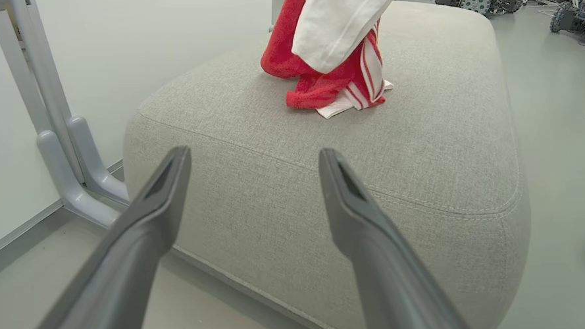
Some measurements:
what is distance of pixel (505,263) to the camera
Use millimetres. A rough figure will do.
From where the picture was taken, pixel (505,263) is about 347 millimeters away.
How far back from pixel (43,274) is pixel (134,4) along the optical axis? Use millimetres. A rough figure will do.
The offset in depth of pixel (134,4) relative to pixel (43,274) is 99 millimeters.
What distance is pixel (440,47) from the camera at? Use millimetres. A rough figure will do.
Pixel (440,47) sits 640 millimeters from the camera.
